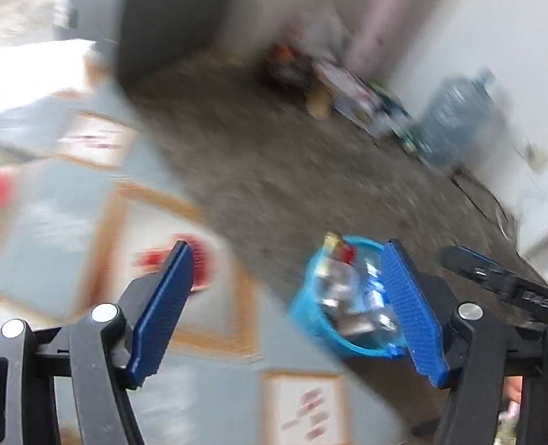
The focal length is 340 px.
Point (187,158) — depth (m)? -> 0.956 m
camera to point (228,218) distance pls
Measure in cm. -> 89.4 cm
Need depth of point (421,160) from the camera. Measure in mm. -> 1366 mm
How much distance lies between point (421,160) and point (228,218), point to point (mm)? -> 930 mm
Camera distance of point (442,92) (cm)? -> 121.6 cm
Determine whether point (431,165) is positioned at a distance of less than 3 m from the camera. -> yep
